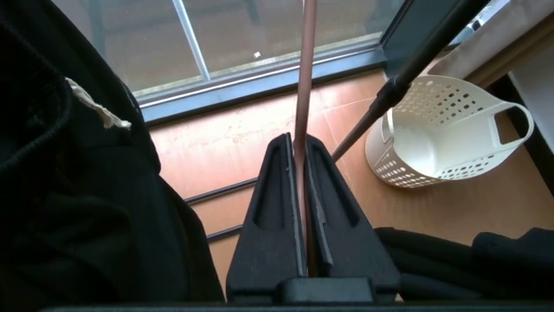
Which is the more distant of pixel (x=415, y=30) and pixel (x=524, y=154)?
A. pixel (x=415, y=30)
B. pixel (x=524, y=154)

B

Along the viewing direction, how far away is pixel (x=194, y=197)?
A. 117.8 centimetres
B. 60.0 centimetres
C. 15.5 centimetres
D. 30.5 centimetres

A

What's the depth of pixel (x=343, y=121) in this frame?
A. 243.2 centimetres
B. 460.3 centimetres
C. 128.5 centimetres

C

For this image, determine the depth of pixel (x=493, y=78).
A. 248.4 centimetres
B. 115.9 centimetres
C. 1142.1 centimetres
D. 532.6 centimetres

B

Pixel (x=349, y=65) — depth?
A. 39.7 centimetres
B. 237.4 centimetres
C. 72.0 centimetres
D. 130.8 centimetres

D

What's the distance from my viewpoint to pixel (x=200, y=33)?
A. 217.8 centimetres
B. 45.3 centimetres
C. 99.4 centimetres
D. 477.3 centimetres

C

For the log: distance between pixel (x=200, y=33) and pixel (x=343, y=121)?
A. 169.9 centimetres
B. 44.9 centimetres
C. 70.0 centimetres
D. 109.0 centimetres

C

